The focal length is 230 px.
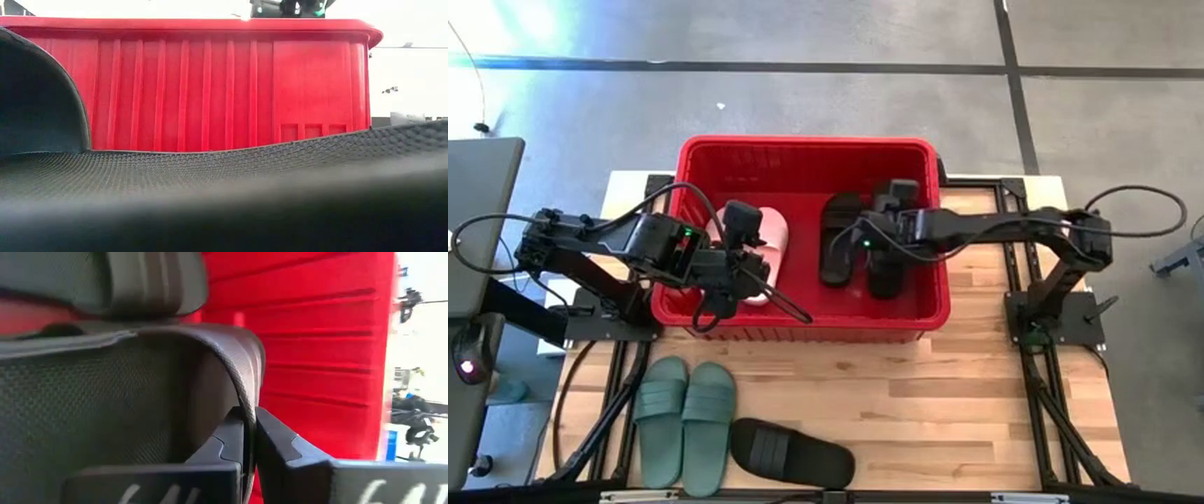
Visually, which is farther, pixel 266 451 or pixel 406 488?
pixel 266 451

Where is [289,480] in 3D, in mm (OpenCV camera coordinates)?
(15, 25, 56)

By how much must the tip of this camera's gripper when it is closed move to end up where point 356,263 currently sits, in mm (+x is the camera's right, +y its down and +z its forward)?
(113, -131, 109)

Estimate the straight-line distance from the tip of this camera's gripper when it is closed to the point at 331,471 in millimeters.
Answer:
72

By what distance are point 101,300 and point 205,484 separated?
19.6 centimetres

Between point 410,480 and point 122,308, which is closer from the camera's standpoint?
point 410,480

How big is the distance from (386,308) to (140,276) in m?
0.231

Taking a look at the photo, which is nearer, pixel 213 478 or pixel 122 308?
pixel 213 478

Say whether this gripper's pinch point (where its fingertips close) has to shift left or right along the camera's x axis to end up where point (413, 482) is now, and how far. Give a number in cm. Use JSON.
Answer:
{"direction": "right", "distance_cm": 1.8}

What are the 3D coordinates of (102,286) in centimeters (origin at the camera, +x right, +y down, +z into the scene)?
(-10.2, -7.5, 18.1)

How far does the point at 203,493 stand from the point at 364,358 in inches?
9.45

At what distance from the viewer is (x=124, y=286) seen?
186 millimetres

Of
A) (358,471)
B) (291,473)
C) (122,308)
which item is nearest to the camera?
(358,471)

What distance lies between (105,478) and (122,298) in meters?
0.188

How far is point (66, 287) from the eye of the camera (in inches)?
6.53

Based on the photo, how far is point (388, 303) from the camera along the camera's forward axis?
0.215 meters

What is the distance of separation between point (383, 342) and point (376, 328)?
0.052ft

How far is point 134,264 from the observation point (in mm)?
191

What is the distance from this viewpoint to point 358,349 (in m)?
0.230

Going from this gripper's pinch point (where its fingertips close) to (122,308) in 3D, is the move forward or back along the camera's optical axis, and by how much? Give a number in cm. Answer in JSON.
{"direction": "forward", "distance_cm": 8.3}

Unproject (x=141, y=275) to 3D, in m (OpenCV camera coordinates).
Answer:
(-0.076, -0.090, 0.196)

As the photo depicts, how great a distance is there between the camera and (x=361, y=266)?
21.6 centimetres

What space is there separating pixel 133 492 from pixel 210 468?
1.3cm

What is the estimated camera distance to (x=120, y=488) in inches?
1.39

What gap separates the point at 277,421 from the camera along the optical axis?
0.087 metres

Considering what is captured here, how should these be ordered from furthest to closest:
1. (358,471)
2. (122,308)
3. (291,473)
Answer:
(122,308) > (291,473) > (358,471)

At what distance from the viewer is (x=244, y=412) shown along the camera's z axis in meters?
0.089
